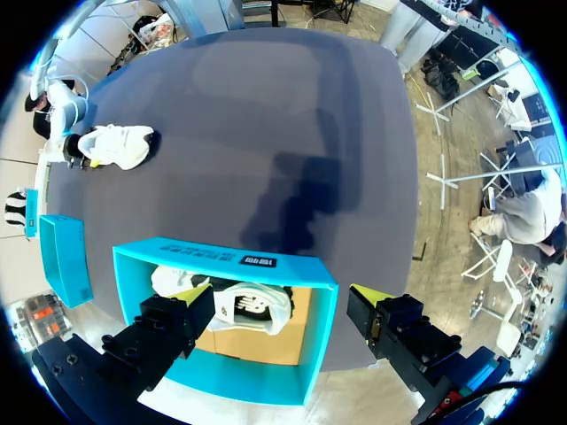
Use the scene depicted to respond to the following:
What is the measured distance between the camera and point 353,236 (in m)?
0.359

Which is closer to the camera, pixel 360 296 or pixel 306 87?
pixel 360 296

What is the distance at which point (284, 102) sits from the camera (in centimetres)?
35.3

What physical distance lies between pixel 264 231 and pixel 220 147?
0.198 m

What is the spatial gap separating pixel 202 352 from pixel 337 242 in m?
0.434

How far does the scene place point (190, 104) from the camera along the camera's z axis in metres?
0.356

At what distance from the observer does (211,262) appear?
0.255 m

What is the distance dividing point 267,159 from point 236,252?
18.8cm

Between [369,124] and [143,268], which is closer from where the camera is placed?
[143,268]

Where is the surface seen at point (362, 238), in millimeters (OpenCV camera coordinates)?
(166, 45, 358)

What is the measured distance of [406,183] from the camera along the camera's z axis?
35.4 cm

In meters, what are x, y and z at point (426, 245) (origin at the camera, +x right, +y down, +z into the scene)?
(1.128, 0.225, 1.133)

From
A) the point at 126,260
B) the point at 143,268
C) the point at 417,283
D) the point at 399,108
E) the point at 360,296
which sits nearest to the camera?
the point at 360,296

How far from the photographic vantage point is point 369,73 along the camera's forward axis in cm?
34.6

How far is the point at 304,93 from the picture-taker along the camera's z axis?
35.2 centimetres

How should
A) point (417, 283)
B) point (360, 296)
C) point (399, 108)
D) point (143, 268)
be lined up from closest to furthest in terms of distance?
1. point (360, 296)
2. point (143, 268)
3. point (399, 108)
4. point (417, 283)

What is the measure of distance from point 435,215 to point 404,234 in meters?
1.219

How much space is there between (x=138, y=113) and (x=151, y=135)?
0.158 m

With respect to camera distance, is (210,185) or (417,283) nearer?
(210,185)

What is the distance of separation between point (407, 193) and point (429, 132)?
4.556ft

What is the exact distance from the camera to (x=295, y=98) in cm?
35.3

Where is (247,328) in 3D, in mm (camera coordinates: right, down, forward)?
(-57, 184, 267)

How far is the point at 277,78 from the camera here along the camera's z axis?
1.152 ft
